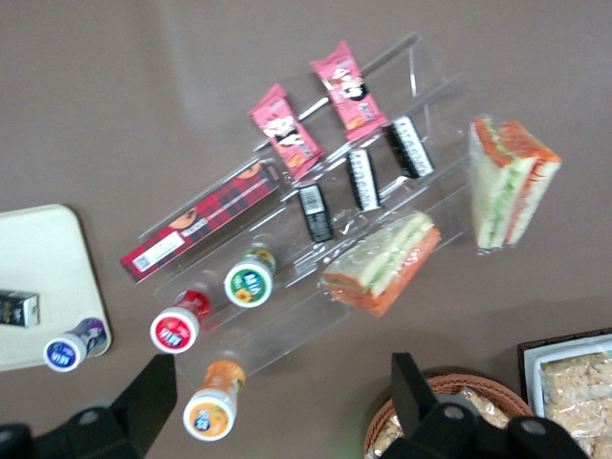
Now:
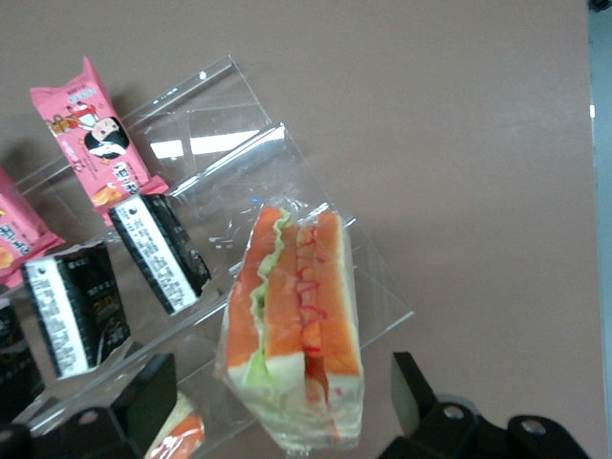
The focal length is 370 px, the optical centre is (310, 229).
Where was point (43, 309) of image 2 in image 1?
[356, 175]
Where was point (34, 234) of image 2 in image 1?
[315, 147]
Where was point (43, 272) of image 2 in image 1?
[358, 156]
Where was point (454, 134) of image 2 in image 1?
[566, 76]
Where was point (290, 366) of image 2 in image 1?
[525, 166]
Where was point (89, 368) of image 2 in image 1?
[377, 206]
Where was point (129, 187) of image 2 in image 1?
[368, 117]
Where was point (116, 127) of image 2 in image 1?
[363, 82]
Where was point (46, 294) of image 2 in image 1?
[359, 167]
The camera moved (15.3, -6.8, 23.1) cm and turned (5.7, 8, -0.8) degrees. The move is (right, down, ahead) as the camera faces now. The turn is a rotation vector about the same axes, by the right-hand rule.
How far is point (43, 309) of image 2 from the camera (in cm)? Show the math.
Same point in image 1: (356, 175)
Lens distortion: small
Corrected for the turn = (356, 175) rotated by (-5.7, -8, 0.8) degrees = (304, 213)
Parallax in x = 304 - 43 = 261 px
Pixels from centre = 304 - 310 = -6 px
Depth = (focal length * move right - pixels from centre * move ahead) / parallax = (370 * 15.3 - (-6) * 23.1) / 261 = (5661 - (-138.6)) / 261 = 5799.6 / 261 = 22.2 cm
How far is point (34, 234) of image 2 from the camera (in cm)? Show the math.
Same point in image 1: (315, 147)
Lens distortion: small
Corrected for the turn = (315, 147) rotated by (-5.7, -8, 0.8) degrees = (264, 184)
Parallax in x = 264 - 34 = 230 px
Pixels from centre = 264 - 310 = -46 px
Depth = (focal length * move right - pixels from centre * move ahead) / parallax = (370 * 15.3 - (-46) * 23.1) / 230 = (5661 - (-1062.6)) / 230 = 6723.6 / 230 = 29.2 cm
